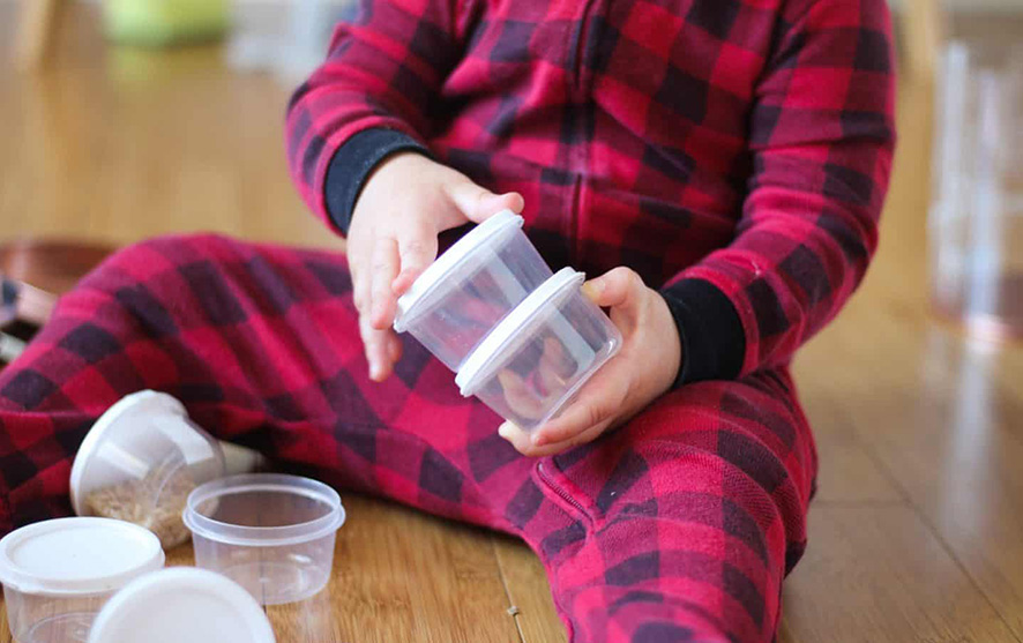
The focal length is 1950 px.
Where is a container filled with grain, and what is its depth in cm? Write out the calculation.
Pixel: (144, 465)
Edges: (76, 513), (199, 427)
Span in the image = √((199 − 76)² + (513 − 427)²) = 150 px
Actual span ≈ 6.9 cm
Distance from the camera = focal length × actual span / span in the image = 1950 × 6.9 / 150 = 89.7 cm
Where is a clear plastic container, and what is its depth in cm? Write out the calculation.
Pixel: (540, 353)
Edges: (486, 404), (594, 304)
Span in the image = √((594 − 486)² + (404 − 304)²) = 147 px
Actual span ≈ 6.0 cm
Distance from the camera = focal length × actual span / span in the image = 1950 × 6.0 / 147 = 79.6 cm
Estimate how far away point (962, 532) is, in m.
0.966
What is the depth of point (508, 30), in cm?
95.6
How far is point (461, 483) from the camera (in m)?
0.928
